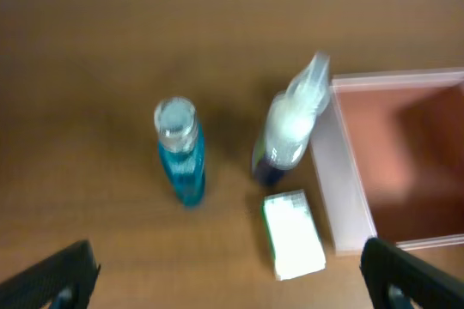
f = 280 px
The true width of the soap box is 5.9 cm.
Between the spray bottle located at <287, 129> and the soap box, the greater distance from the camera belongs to the soap box.
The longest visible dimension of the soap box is 9.5 cm.
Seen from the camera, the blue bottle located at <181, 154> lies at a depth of 22.9 cm.
